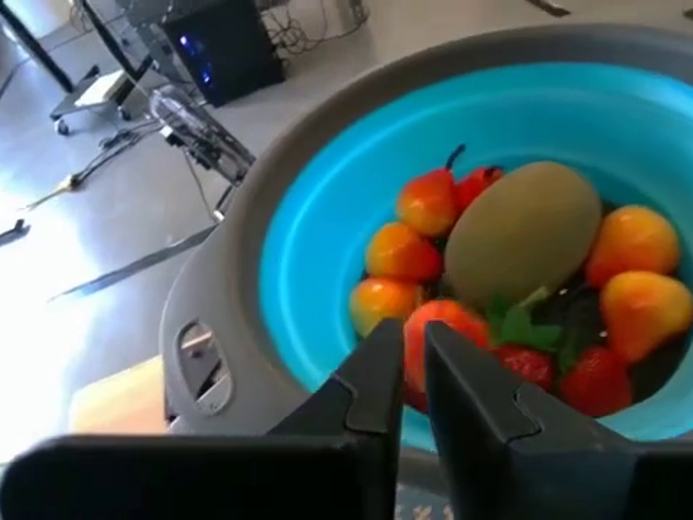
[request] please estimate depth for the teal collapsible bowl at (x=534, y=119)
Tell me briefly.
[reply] The camera is separated from the teal collapsible bowl at (x=534, y=119) by 21.4 cm.
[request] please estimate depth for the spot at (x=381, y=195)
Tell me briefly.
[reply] The camera is separated from the spot at (x=381, y=195) by 23.2 cm.
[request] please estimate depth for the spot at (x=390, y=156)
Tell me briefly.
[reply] The camera is separated from the spot at (x=390, y=156) by 23.0 cm.
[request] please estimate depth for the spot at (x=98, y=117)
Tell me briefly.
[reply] The camera is separated from the spot at (x=98, y=117) by 310.5 cm.
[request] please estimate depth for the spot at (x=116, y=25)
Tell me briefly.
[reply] The camera is separated from the spot at (x=116, y=25) by 291.4 cm.
